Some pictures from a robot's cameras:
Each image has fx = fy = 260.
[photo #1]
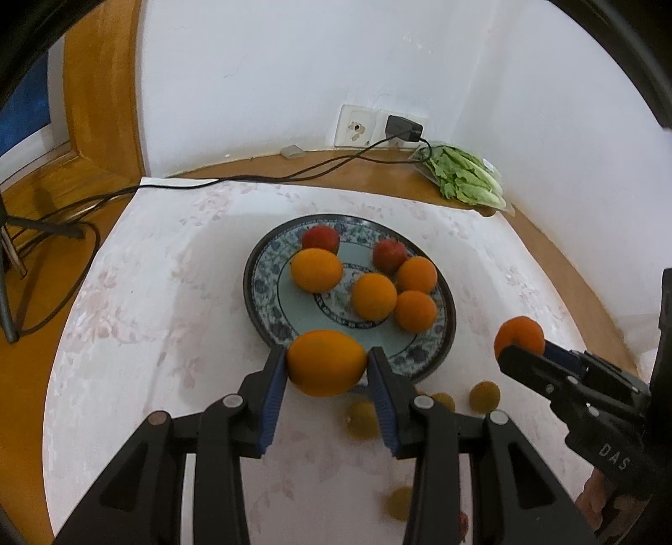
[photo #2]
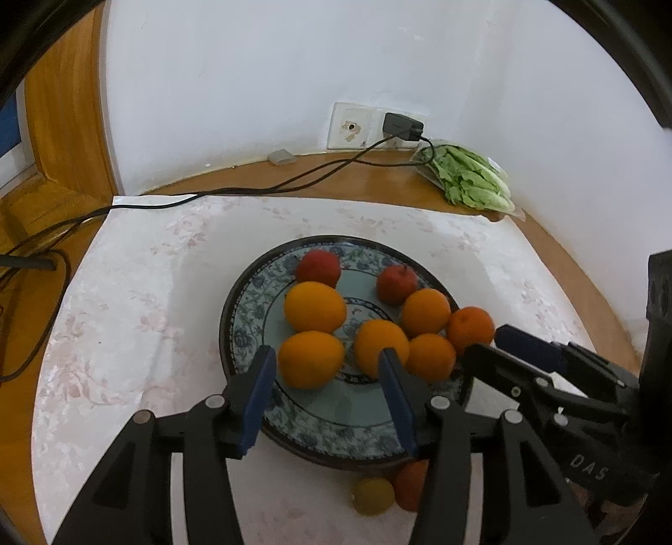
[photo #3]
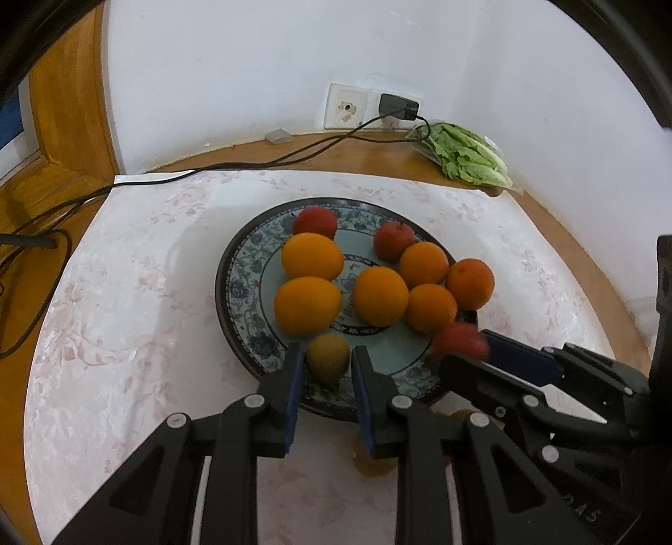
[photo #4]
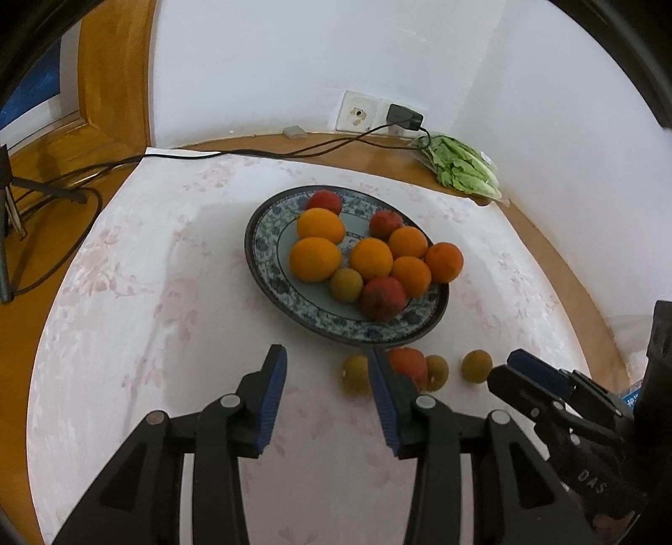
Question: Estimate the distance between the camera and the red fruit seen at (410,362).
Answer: Maybe 14.1 cm.

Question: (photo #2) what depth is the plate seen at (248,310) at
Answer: Its depth is about 16.3 cm.

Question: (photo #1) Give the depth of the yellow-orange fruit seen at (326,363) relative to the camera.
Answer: Around 10.4 cm.

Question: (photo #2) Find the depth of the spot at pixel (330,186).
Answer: I'd estimate 32.1 cm.

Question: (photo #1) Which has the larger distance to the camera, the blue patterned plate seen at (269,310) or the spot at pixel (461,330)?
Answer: The spot at pixel (461,330) is more distant.

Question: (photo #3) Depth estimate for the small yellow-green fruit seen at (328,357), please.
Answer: 11.4 cm, roughly.

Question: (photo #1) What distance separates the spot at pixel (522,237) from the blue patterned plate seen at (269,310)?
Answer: Estimated: 50.1 cm.

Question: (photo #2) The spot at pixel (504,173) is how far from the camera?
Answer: It's 40.4 cm away.

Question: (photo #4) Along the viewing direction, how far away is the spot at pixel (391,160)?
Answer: About 41.0 cm from the camera.

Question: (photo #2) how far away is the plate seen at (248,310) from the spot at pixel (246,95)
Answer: Roughly 28.5 cm.

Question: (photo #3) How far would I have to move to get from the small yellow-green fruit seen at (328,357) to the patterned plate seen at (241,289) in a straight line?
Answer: My estimate is 7.1 cm.

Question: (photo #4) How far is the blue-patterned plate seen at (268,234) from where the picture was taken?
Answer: It's about 20.3 cm away.

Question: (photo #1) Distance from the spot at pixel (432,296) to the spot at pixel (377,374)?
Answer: I'd say 14.6 cm.

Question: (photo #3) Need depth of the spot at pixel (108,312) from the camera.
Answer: The depth is 13.1 cm.

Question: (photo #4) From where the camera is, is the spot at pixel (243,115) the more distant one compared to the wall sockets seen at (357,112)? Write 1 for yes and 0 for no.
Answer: 0

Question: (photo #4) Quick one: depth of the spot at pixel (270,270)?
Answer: Maybe 18.2 cm.

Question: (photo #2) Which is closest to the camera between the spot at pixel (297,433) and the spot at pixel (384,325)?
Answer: the spot at pixel (297,433)

